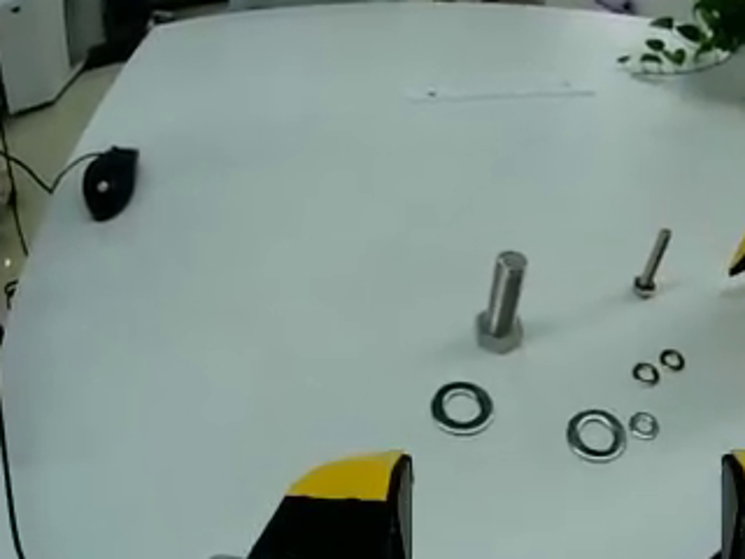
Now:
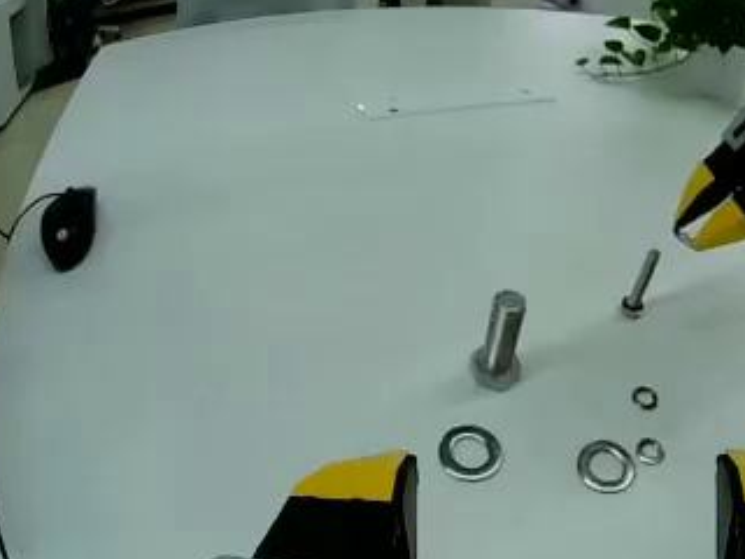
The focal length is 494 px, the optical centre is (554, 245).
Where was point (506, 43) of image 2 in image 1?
[550, 39]
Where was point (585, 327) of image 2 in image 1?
[594, 301]
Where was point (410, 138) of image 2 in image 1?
[446, 121]
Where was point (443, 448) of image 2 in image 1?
[436, 402]
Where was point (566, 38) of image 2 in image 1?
[609, 37]
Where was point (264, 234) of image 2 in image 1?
[295, 198]
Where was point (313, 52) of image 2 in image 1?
[359, 40]
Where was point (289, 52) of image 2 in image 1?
[337, 39]
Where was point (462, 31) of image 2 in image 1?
[507, 27]
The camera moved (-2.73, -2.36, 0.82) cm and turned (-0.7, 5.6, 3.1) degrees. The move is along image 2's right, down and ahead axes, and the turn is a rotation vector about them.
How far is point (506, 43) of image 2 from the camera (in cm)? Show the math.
In image 1: (550, 39)
Lens distortion: too large to triangulate
Estimated depth: about 96.3 cm
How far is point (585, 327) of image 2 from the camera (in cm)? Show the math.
In image 1: (594, 301)
Lens distortion: small
Corrected for the turn = (594, 301) rotated by (0.7, -5.6, -3.1) degrees = (548, 294)
Disparity in x = 548 - 585 = -37 px
Pixels from centre = 548 - 554 = -6 px
Depth = (focal length * move right - pixels from centre * move ahead) / disparity = (494 * (-2.73) - (-6) * 0.82) / (-37) = (-1348.62 - (-4.92)) / (-37) = -1343.7 / (-37) = 36.3 cm
